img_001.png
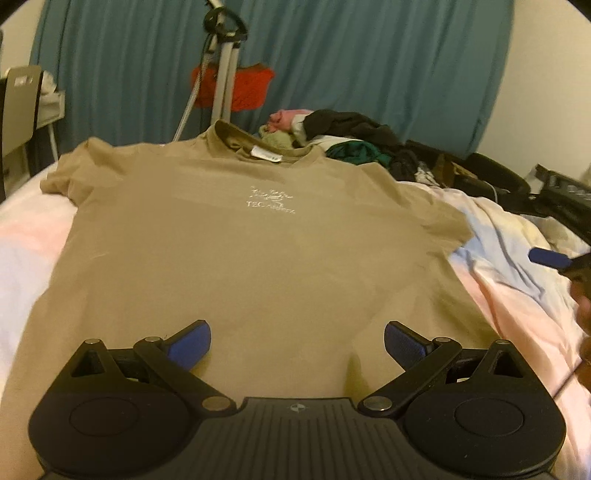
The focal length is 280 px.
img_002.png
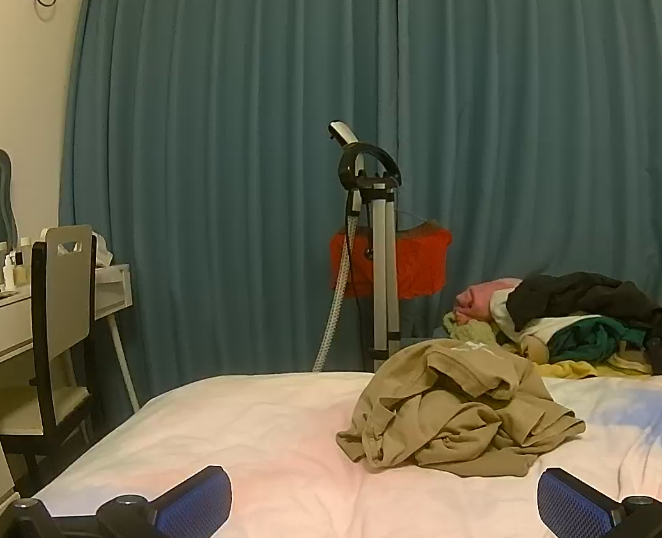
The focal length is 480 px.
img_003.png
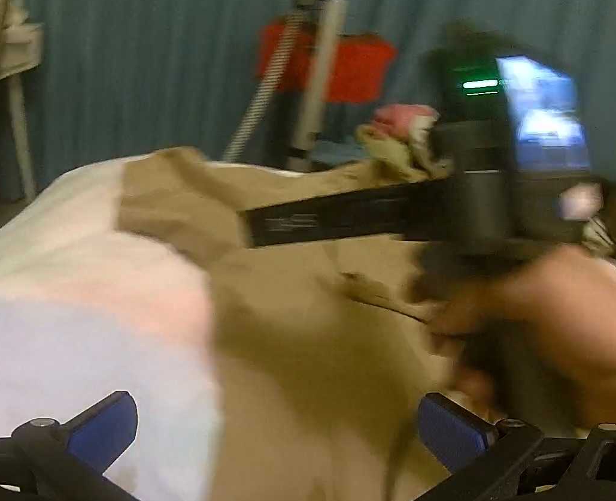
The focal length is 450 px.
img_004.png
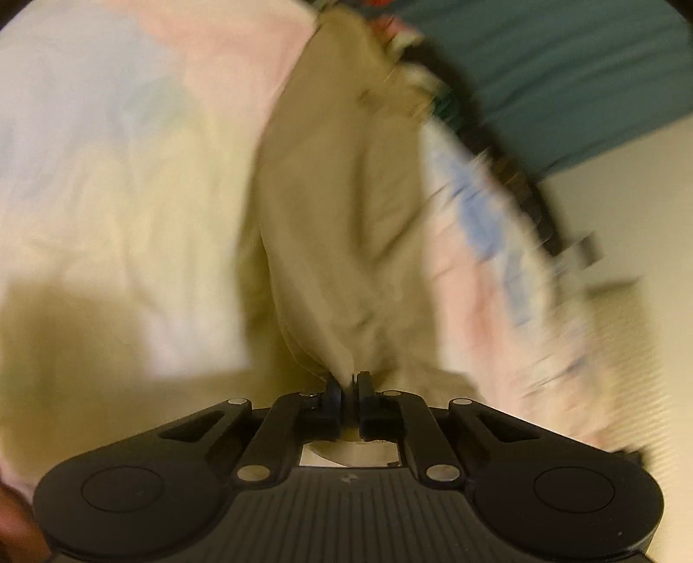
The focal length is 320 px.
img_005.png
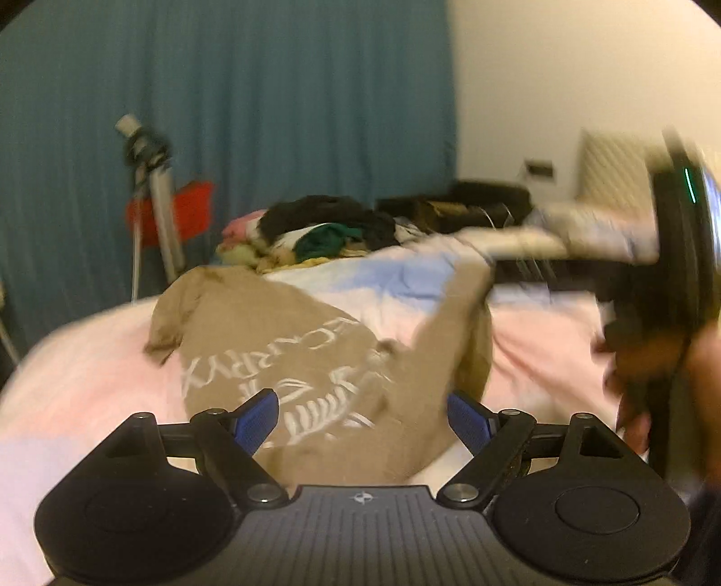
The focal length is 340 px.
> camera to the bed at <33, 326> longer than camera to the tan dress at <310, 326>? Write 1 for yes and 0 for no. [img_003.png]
0
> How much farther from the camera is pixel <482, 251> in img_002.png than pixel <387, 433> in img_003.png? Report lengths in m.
1.30 m
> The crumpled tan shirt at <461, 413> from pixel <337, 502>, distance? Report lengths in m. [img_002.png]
0.17 m
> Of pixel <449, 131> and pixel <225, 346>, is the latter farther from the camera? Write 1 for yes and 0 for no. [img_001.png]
0
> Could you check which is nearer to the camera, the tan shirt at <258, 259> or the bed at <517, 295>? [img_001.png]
The tan shirt
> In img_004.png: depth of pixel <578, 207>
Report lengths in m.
1.50 m
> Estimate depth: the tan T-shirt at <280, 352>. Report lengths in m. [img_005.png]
0.40 m
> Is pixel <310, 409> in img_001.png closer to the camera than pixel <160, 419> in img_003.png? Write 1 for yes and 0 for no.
1
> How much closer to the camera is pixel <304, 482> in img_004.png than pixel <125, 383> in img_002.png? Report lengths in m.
1.72 m
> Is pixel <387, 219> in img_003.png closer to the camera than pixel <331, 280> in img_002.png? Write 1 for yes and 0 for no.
1
